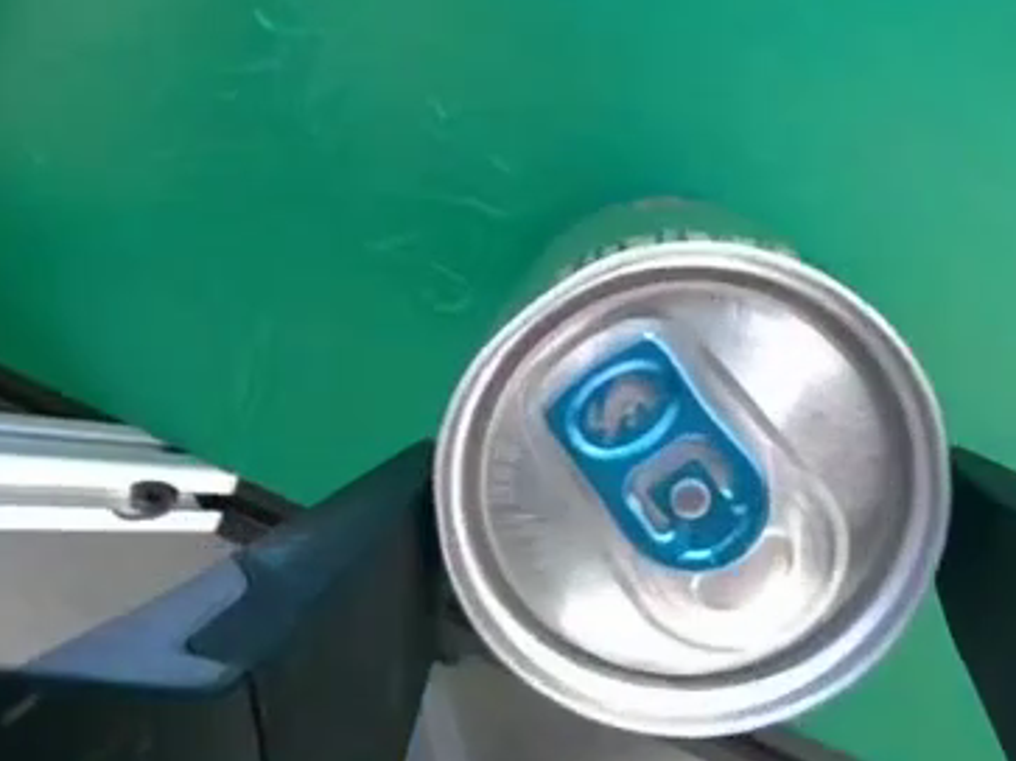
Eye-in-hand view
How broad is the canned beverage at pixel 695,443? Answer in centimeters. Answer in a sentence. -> Edge to edge, the canned beverage at pixel 695,443 spans 5.0 centimeters.
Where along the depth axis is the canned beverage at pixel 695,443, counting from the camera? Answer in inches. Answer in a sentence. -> Measured from the camera, the canned beverage at pixel 695,443 is 3.5 inches away.
